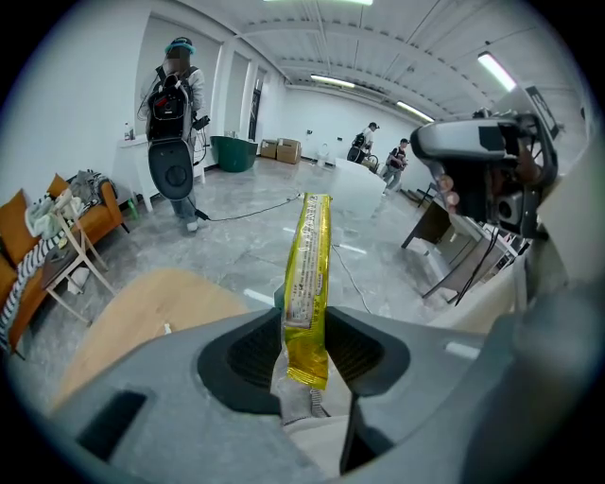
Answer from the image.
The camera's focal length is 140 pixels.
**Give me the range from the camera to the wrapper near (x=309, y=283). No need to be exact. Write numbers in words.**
eleven centimetres

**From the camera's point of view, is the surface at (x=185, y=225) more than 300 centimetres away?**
no

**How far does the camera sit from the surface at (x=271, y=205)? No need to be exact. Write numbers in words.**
one hundred seventy-four centimetres

